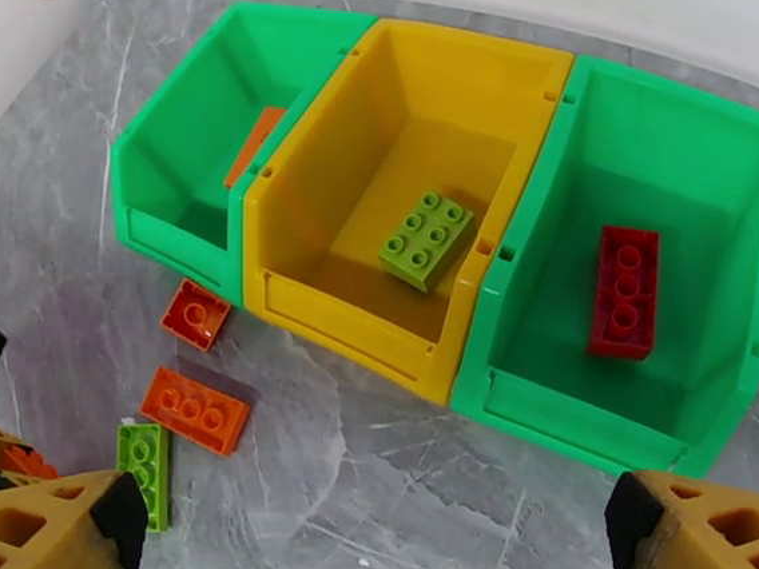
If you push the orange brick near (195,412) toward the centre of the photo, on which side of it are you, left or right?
left

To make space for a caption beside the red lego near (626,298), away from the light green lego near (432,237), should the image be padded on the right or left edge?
right

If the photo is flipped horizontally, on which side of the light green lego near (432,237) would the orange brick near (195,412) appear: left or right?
right

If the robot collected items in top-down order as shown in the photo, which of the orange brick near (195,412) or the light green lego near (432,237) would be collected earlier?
the light green lego

